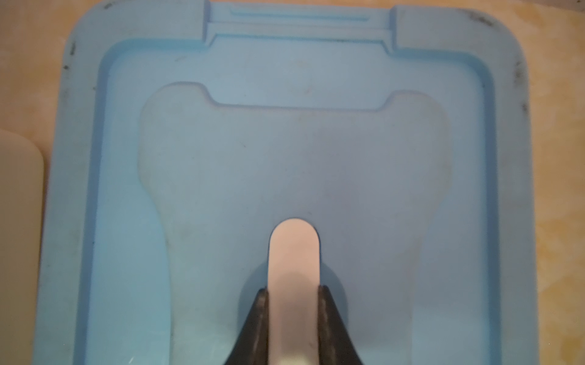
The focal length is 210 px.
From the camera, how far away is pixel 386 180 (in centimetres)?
10.3

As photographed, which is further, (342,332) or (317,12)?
(317,12)

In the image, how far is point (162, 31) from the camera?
107mm

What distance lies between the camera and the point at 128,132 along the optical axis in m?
0.106

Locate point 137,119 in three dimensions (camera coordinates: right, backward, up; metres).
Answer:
(-0.080, -0.106, 0.031)

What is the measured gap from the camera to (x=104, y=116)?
0.106m

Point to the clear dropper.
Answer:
[293,253]

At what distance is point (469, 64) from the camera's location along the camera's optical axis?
0.371ft

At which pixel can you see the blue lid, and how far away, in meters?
(285, 142), 0.105 meters

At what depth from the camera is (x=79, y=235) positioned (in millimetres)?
98

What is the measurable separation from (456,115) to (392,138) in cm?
3.8

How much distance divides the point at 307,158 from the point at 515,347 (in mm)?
131

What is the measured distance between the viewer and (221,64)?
110 millimetres

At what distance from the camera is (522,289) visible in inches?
3.93

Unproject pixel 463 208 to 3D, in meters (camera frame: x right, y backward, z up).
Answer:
(0.088, -0.105, -0.012)

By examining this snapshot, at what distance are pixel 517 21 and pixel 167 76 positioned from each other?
8.12 inches

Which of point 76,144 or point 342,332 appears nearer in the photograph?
point 342,332

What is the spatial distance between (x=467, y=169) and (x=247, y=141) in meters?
0.114
